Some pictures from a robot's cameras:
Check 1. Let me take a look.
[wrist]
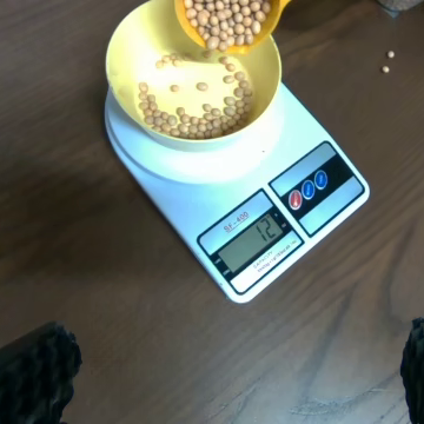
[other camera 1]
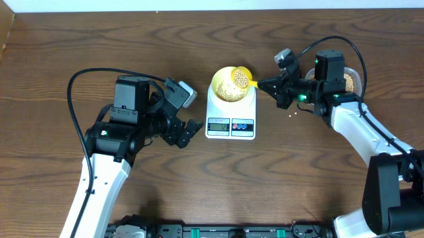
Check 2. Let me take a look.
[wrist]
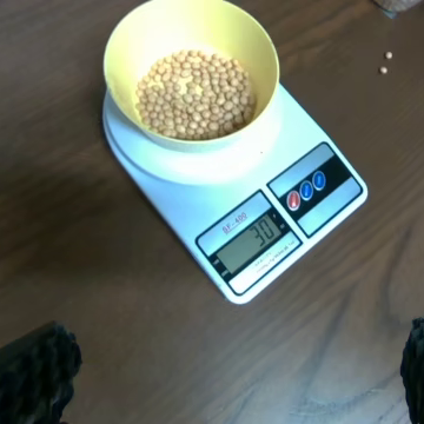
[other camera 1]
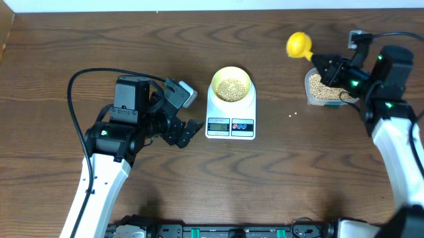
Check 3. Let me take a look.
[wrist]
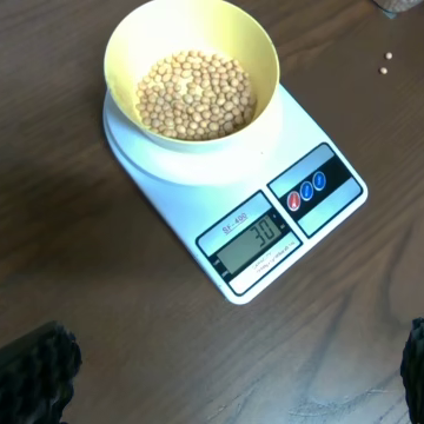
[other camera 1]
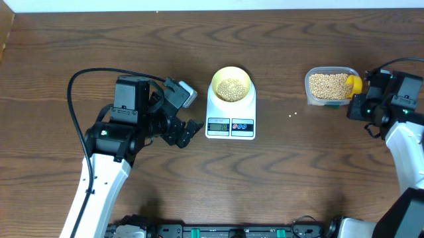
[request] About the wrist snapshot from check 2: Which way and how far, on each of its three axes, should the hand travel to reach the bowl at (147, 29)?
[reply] The fingertips need to go 7.1 cm to the left, 7.0 cm up and 23.8 cm forward.
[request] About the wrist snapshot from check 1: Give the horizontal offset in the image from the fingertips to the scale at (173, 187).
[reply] 5.4 cm to the left or so.
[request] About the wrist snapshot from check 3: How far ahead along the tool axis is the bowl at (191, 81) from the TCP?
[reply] About 24.0 cm along the axis.
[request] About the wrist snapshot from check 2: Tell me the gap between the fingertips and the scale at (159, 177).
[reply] The fingertips are 21.6 cm from the scale at (159, 177).
